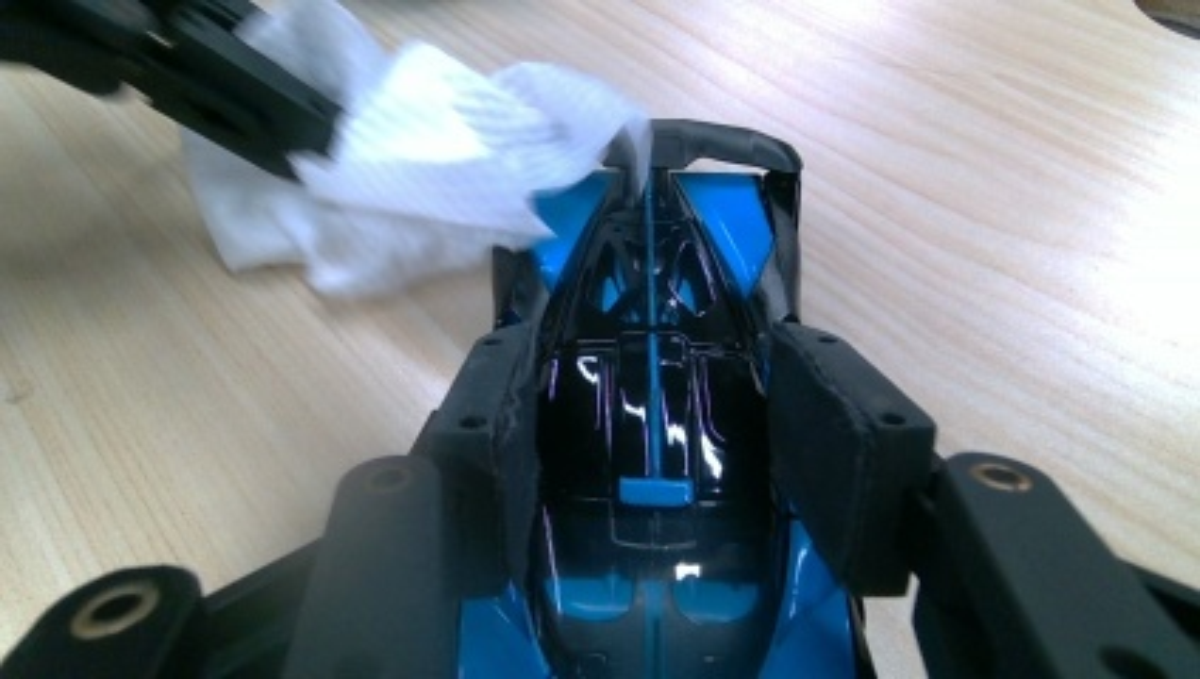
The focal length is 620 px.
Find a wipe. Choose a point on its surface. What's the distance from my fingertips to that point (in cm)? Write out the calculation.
Where the fingertips would meet: at (647, 374), depth ≈ 11.2 cm
Wipe: at (459, 140), depth ≈ 12.9 cm
Forward = object depth - fingertip depth = 12.9 - 11.2 = 1.7 cm
Right of the fingertips ≈ -3.8 cm
Down from the fingertips ≈ -4.8 cm
Straight-line distance = √(forward² + right² + down²) = √(1.7² + (-3.8)² + (-4.8)²) = 6.4 cm
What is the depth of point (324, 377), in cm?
14.5
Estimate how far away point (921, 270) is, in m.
0.160
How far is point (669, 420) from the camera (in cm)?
8.7
